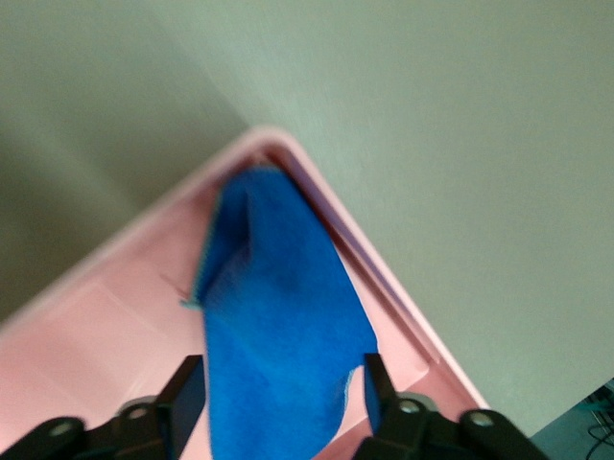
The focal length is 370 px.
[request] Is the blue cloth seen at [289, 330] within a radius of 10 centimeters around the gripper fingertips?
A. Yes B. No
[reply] A
